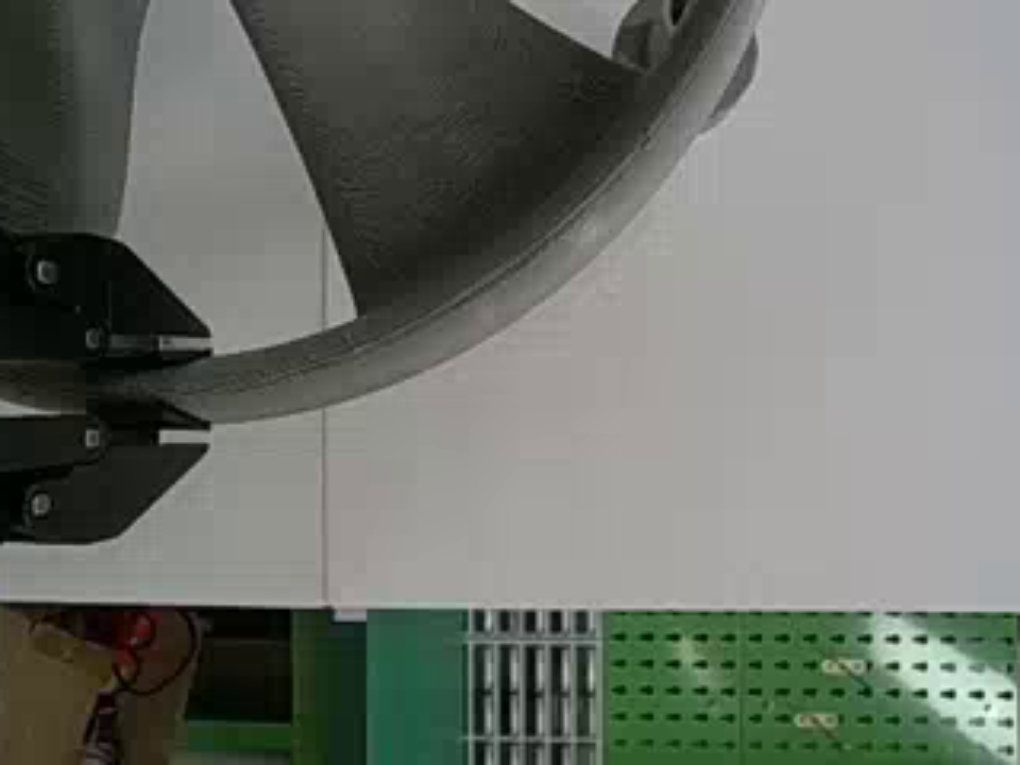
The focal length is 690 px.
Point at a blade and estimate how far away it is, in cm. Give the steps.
Pixel: (451, 103)
Edges: (303, 155), (574, 44)
Size in the image = sqrt((574 - 303)**2 + (155 - 44)**2) = 293 px
Physical size ~ 6.7 cm
Distance = focal length * physical size / size in the image = 690 * 6.7 / 293 = 15.8 cm
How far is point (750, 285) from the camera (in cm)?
40.4
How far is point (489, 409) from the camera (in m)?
0.411
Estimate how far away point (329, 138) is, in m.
0.156
